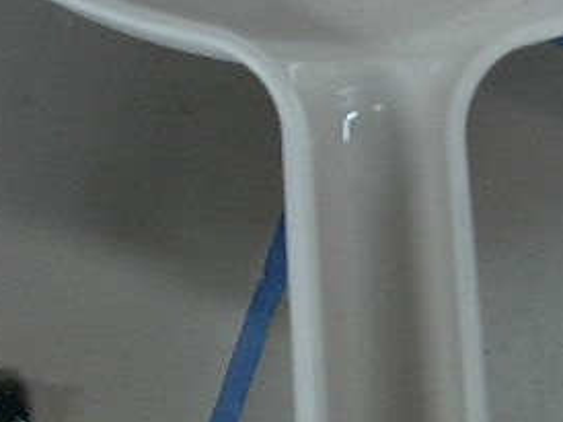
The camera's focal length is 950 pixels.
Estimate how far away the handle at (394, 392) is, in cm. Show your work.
Physical size: about 2.8 cm
Endpoints: (296, 397), (483, 388)
Apparent size = sqrt((483 - 296)^2 + (397 - 388)^2) = 187 px
Distance from the camera = focal length * physical size / apparent size = 950 * 2.8 / 187 = 14.2 cm
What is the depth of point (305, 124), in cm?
15.4
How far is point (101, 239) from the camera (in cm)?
33.9
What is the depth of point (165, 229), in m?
0.339
